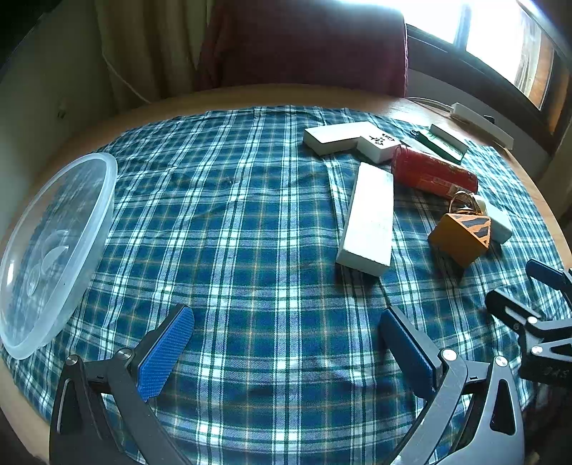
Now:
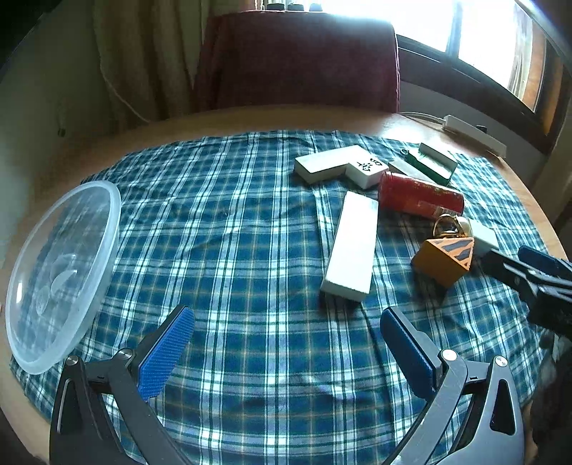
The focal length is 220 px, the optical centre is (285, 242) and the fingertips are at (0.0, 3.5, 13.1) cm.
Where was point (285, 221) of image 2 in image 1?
[295, 190]
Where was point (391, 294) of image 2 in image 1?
[410, 270]
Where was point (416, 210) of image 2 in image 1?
[430, 187]
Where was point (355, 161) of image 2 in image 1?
[367, 135]
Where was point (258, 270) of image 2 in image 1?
[266, 240]
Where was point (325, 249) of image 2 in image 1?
[340, 220]
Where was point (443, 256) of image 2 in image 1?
[462, 231]
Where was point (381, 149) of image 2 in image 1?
[391, 128]
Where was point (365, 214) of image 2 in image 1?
[381, 186]
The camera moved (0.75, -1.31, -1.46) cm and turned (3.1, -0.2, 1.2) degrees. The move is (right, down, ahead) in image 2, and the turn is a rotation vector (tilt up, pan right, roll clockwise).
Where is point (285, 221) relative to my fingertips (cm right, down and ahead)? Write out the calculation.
Same point in image 1: (295, 190)
Lens distortion: small
Corrected for the turn = (295, 190) rotated by (-3.1, 0.2, -1.2) degrees = (295, 202)
Disparity in y = 202 - 221 = -19 px
Pixels from centre = 202 - 242 = -40 px
Depth = (focal length * move down - pixels from centre * move ahead) / disparity = (220 * (-1.31) - (-40) * (-1.46)) / (-19) = (-288.2 - 58.4) / (-19) = -346.6 / (-19) = 18.2 cm
Right of the camera = (x - centre x) * depth / focal length = (285 - 285) * 18.2 / 220 = 0.0 cm
Down from the camera = (y - centre y) * depth / focal length = (221 - 242) * 18.2 / 220 = -1.7 cm
Offset = (right, down, depth) - fingertips = (0.0, -1.7, 18.2) - (0.0, 3.5, 13.1) = (0.0, -5.2, 5.1) cm
Between the fingers? no
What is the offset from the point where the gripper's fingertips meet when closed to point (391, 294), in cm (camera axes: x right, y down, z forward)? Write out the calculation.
Same point in image 1: (410, 270)
Lens distortion: too large to triangulate
Depth by eye: about 13.6 cm
Right of the camera: about 7.3 cm
Down from the camera: about 3.6 cm
Offset = (right, down, depth) - fingertips = (7.3, 3.6, 13.6) - (0.0, 3.5, 13.1) = (7.3, 0.1, 0.5) cm
Between the fingers? no
